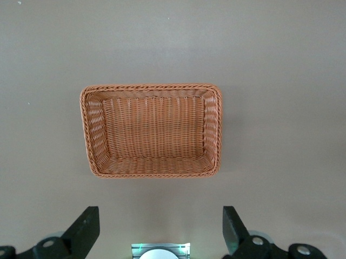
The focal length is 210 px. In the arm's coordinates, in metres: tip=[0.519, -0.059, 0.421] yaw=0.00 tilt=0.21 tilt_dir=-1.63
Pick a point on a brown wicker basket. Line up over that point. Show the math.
Brown wicker basket: at (151, 89)
Going straight down, the gripper lands at: (172, 109)
Error right in the image ≈ -0.047 m
Error up in the image ≈ 0.060 m
Image right, in the arm's axes = (cos(yaw), sin(yaw)) = (cos(0.00), sin(0.00)) = (1.000, 0.000)
Image up, in the arm's axes = (-sin(yaw), cos(yaw)) = (0.000, 1.000)
Move = error right * image right + error up * image up = -0.047 * (1.000, 0.000) + 0.060 * (0.000, 1.000) = (-0.047, 0.060) m
Target = tip + move = (0.519, -0.059) + (-0.047, 0.060) = (0.472, 0.001) m
Length of the move = sqrt((-0.047)^2 + 0.060^2) = 0.076 m
Lined up already (within 0.02 m)? 0.076 >= 0.02, so no
